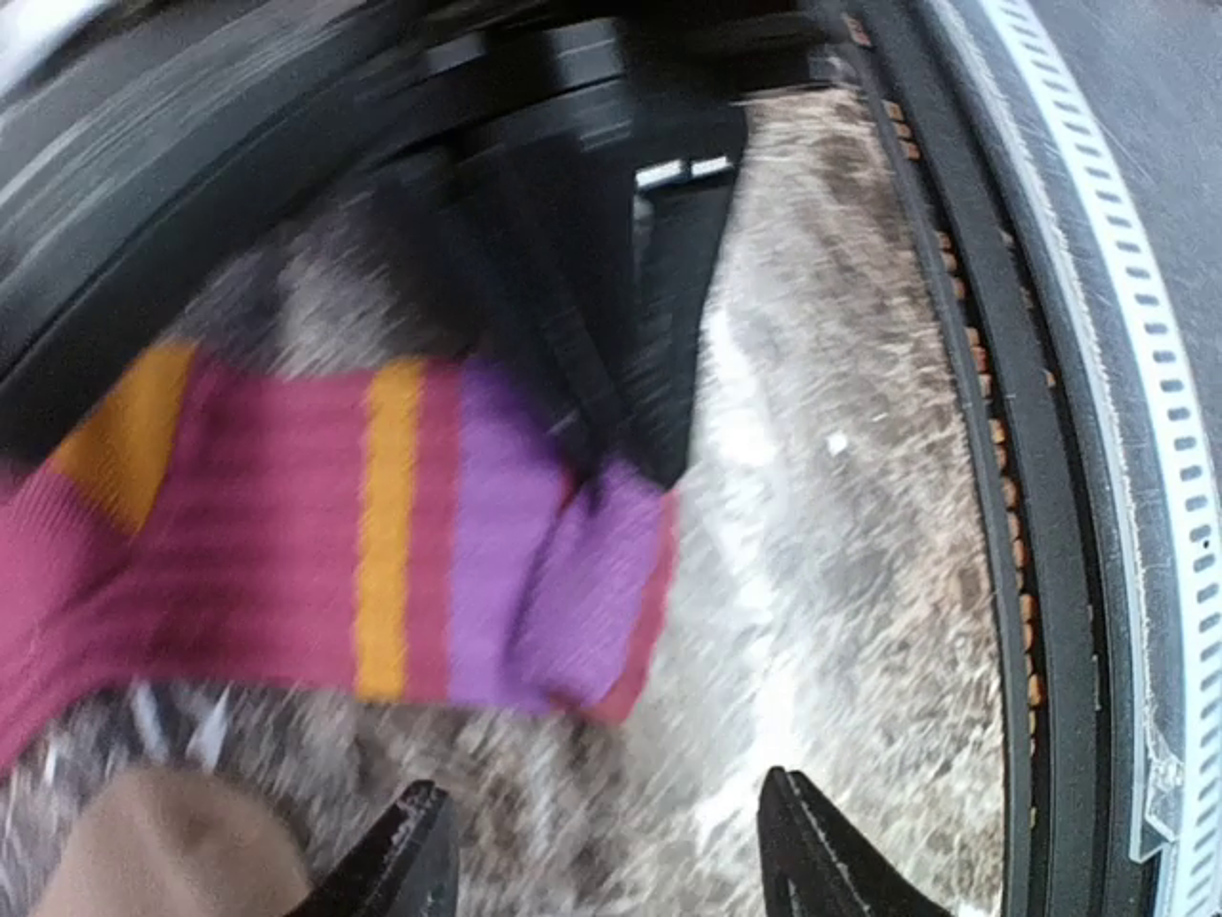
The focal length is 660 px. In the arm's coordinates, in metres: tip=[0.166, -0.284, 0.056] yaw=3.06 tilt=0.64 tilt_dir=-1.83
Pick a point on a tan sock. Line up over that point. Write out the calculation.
Tan sock: at (172, 845)
Spot straight below the gripper: (584, 746)
Gap right in the picture: about -0.094 m
Gap up in the picture: about -0.026 m
Picture right, in the arm's axes = (cos(yaw), sin(yaw)) = (cos(3.06), sin(3.06)) = (-0.997, 0.082)
Picture up, in the arm's axes = (-sin(yaw), cos(yaw)) = (-0.082, -0.997)
Move = gap right * picture right + gap up * picture up = -0.094 * (-0.997, 0.082) + (-0.026) * (-0.082, -0.997) = (0.096, 0.018) m
Goal = tip + move = (0.166, -0.284) + (0.096, 0.018) = (0.262, -0.266) m
Length of the move = sqrt(0.096^2 + 0.018^2) = 0.098 m
Lined up before the move (within 0.02 m)? 0.098 >= 0.02, so no
